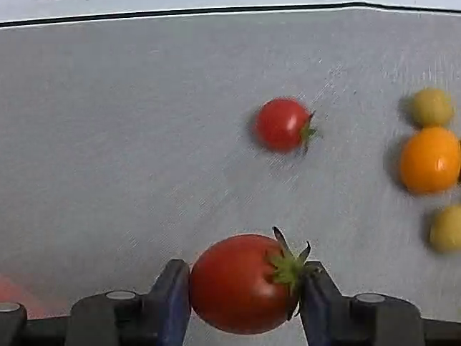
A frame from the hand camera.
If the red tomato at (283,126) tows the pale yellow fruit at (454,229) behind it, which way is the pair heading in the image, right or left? Left.
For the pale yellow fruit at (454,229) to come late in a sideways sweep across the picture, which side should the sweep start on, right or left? Left.
